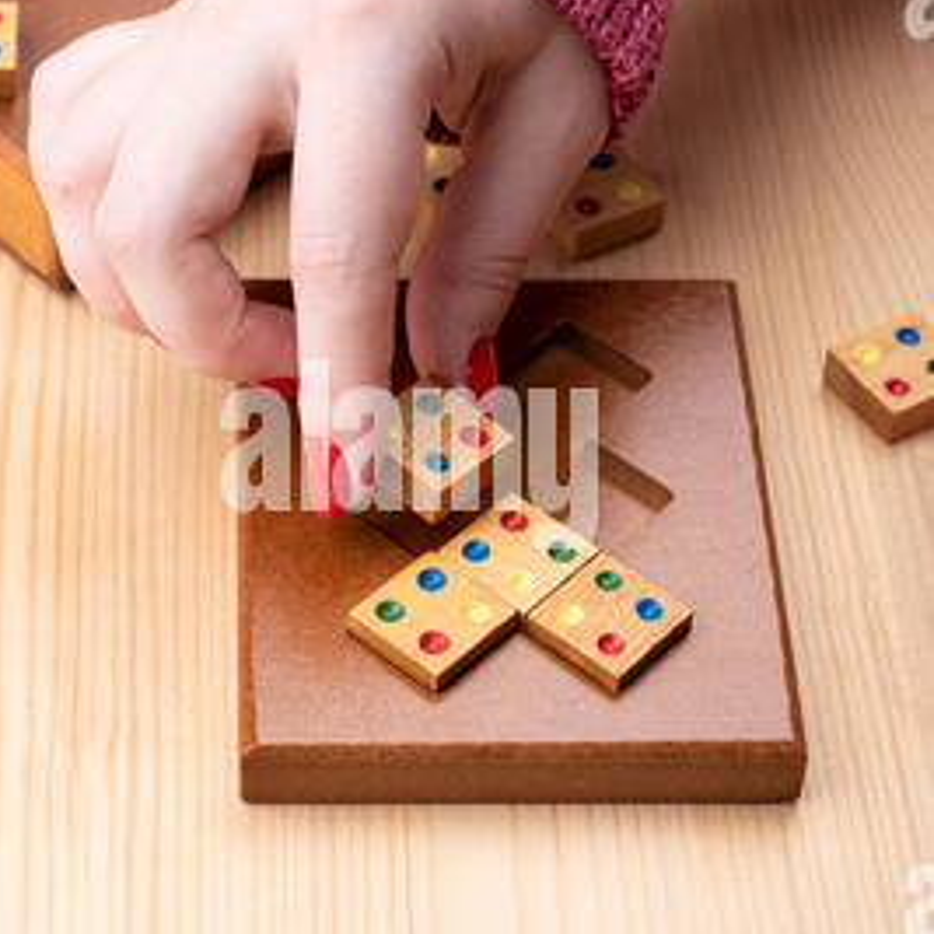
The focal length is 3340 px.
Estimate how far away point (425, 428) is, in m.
0.74
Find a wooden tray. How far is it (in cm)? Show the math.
Pixel: (526, 687)
Edge pixels: (246, 799), (757, 449)
Size in the image = √((757 - 246)² + (799 - 449)²) = 619 px
True size ≈ 13.4 cm
Distance from the camera = focal length · true size / size in the image = 3340 · 13.4 / 619 = 72.3 cm
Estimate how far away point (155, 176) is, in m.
0.72
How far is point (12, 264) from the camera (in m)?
0.82
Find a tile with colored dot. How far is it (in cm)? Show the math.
Pixel: (432, 620)
Edge pixels: (348, 620), (515, 620)
Size in the image = 515 - 348 = 167 px
True size ≈ 3.6 cm
Distance from the camera = focal length · true size / size in the image = 3340 · 3.6 / 167 = 72.0 cm
